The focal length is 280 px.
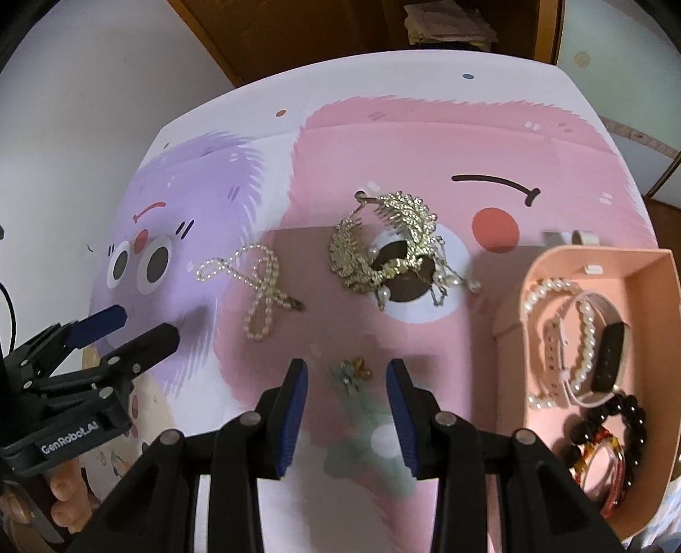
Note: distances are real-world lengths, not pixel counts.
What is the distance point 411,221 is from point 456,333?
72 mm

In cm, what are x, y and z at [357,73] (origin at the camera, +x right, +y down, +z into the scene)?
(1.9, -24.3, 26.3)

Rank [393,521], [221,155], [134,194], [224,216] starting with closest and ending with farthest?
[393,521], [224,216], [221,155], [134,194]

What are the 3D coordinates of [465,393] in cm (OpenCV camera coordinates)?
(7.1, 6.5, 13.4)

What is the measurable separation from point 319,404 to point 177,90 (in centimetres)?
133.7

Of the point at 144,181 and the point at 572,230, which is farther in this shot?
the point at 144,181

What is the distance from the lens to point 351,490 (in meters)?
0.131

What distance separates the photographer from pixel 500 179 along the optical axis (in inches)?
6.76

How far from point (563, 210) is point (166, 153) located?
495mm

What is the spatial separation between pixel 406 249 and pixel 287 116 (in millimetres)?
209

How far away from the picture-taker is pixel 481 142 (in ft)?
0.613

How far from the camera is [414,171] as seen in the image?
19.4cm

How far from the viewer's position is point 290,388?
91 millimetres

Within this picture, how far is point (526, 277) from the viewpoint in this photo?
3.96 inches

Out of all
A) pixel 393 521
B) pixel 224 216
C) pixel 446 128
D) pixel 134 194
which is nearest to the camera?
pixel 393 521

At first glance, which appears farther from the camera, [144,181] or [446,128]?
[144,181]

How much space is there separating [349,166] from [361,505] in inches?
9.64

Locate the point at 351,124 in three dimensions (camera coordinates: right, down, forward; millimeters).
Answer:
(10, -143, 230)

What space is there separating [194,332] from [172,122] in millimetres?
426

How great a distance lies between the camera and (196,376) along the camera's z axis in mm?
188

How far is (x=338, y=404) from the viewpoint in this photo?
0.153 m

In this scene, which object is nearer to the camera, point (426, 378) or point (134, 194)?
point (426, 378)

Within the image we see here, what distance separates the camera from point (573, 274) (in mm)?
123
